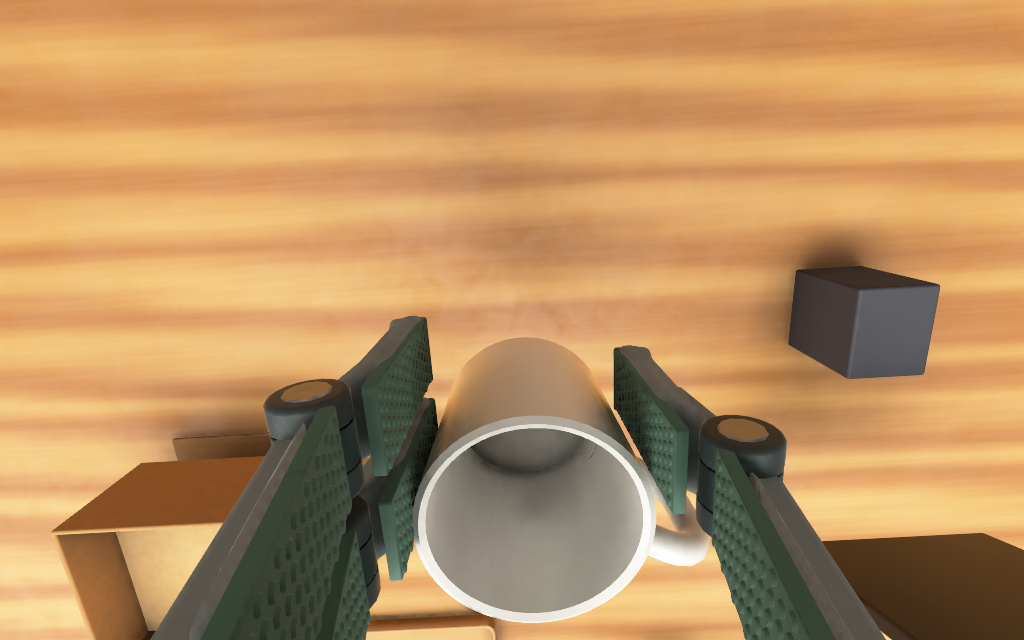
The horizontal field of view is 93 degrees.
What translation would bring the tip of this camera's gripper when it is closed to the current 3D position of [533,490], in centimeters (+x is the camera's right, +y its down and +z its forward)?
(0.5, 4.7, 4.8)

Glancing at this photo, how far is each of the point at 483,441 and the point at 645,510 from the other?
0.098 meters

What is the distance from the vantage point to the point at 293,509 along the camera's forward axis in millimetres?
78

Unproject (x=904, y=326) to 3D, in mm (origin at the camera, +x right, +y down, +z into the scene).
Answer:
(245, 4, 302)

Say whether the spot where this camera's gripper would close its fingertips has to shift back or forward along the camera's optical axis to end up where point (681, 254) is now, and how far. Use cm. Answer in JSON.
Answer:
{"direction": "forward", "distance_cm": 18.6}

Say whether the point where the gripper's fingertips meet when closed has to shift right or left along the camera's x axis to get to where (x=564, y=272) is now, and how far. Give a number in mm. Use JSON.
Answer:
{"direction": "right", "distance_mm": 34}

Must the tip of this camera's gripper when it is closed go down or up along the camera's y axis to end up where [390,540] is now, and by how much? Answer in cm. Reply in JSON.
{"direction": "down", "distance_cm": 3.0}

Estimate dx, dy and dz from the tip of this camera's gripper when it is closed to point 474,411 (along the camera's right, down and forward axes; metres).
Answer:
(-0.017, -0.002, -0.018)

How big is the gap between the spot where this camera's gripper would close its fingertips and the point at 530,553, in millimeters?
59

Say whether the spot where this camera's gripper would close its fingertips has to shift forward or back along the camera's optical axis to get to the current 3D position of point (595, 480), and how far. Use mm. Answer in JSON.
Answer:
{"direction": "forward", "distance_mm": 29}

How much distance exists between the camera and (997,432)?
40.1 centimetres

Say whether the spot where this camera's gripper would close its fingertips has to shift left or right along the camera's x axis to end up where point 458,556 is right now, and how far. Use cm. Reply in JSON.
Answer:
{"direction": "left", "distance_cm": 2.3}

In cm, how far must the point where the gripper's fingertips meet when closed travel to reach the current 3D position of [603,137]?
23.4

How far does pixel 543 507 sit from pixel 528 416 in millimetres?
87

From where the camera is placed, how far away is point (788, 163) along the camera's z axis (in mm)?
342

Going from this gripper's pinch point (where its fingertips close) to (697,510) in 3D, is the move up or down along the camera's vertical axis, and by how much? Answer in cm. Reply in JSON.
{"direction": "down", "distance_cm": 1.9}

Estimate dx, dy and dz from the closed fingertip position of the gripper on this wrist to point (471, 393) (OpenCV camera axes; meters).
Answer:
(-0.019, -0.005, 0.000)

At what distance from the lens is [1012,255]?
14.20 inches

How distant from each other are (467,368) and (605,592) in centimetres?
9.9

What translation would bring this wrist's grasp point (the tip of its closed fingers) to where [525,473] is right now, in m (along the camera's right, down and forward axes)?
(0.002, 0.043, 0.061)
